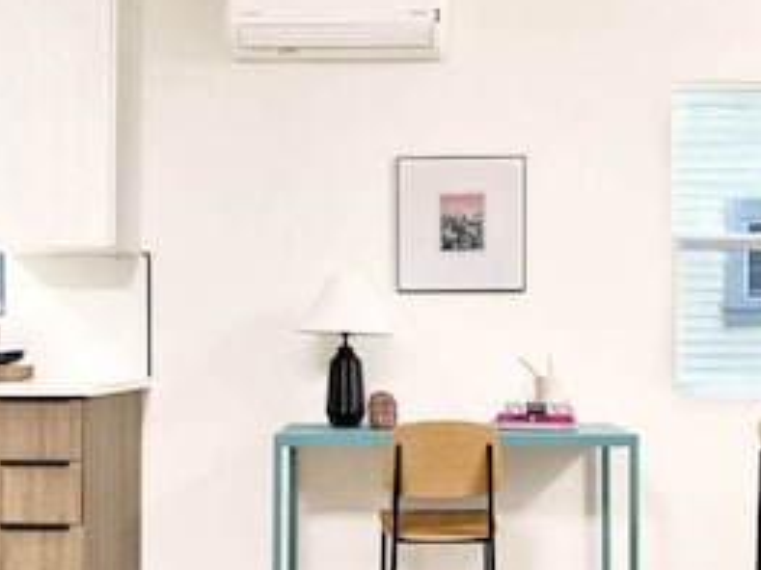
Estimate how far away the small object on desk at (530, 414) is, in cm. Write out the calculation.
Opposite edges: (494, 416), (576, 416)
Real size ~ 30.1 cm
Size in the image = 576 - 494 = 82 px
Focal length ~ 910 px
Depth = focal length * real size / size in the image = 910 * 30.1 / 82 = 334.0 cm
